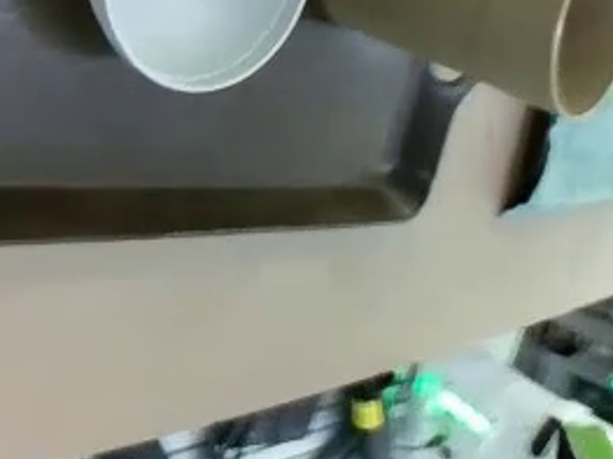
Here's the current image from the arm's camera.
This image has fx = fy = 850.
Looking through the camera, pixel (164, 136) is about 0.477 m away.
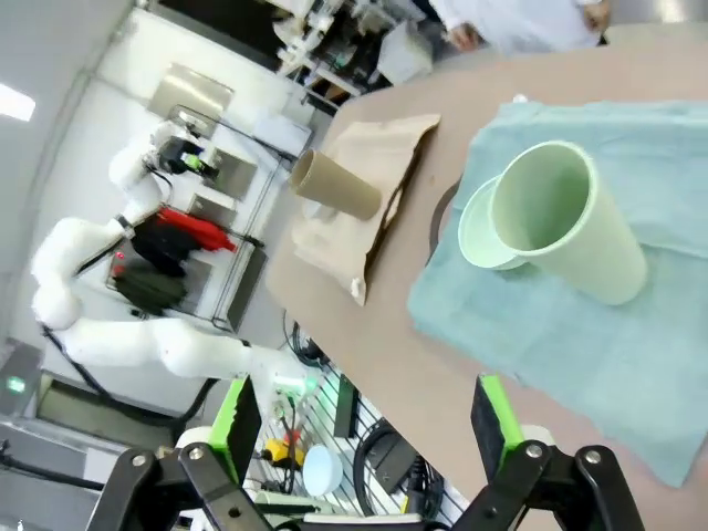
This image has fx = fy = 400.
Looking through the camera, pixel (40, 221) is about 3.233 m away.
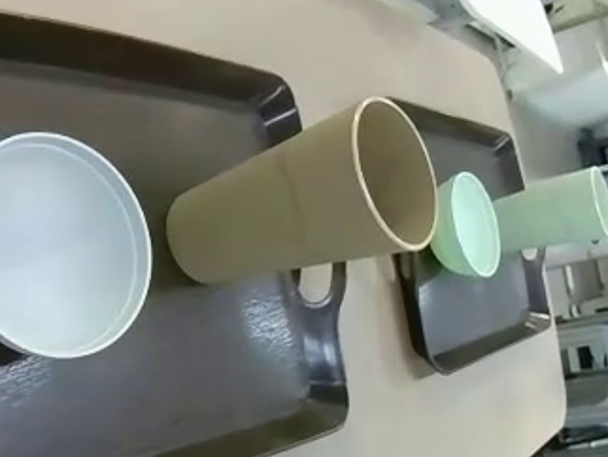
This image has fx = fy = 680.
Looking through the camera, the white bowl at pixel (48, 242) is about 0.372 m away.
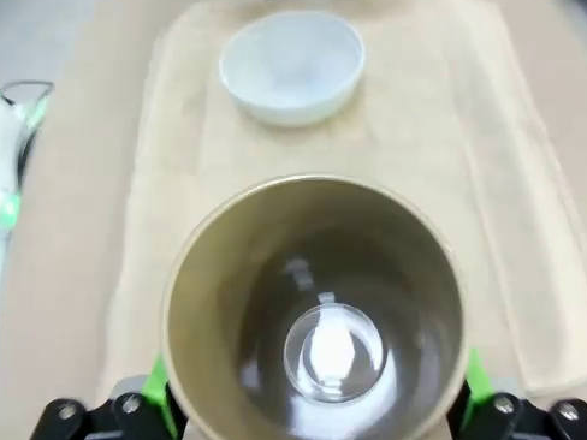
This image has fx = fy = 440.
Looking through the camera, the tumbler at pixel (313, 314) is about 0.160 m away.
